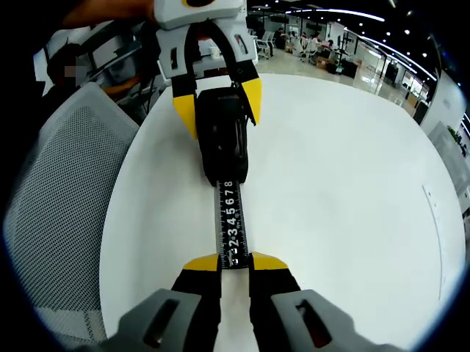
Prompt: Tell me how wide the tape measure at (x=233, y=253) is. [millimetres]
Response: 23 millimetres

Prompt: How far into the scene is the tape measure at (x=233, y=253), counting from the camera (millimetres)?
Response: 117 millimetres

